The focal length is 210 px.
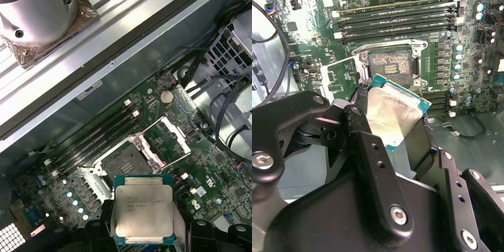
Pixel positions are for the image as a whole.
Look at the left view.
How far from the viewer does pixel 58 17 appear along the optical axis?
12.63 inches

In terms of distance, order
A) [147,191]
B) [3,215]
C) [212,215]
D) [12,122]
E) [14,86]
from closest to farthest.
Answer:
[147,191]
[12,122]
[3,215]
[212,215]
[14,86]

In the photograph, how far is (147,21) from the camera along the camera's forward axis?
0.178 meters

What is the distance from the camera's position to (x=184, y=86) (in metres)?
0.332

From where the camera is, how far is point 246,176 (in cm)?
30.7

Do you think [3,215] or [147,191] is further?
[3,215]

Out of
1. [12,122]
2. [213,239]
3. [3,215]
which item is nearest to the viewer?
[213,239]

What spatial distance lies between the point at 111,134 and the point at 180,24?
0.605ft

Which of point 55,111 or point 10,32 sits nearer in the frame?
point 55,111

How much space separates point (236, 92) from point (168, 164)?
13.7 centimetres

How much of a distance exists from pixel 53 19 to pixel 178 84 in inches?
8.44

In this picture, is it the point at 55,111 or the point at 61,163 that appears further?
the point at 61,163

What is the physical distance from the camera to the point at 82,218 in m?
0.313

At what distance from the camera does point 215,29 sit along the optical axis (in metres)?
0.306

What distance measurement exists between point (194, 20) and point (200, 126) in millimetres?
153

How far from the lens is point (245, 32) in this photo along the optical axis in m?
0.244

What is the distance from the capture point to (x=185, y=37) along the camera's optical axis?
10.45 inches

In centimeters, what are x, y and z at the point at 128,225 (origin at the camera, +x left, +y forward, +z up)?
(-0.2, 15.3, -7.4)

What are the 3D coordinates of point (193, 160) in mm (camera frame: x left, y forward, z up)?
(-103, 312, -52)

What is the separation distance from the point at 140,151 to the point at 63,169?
0.395ft

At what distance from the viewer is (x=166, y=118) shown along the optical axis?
313 mm

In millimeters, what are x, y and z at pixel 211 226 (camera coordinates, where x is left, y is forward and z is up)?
(-45, 107, -53)

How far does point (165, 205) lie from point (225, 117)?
0.759 feet
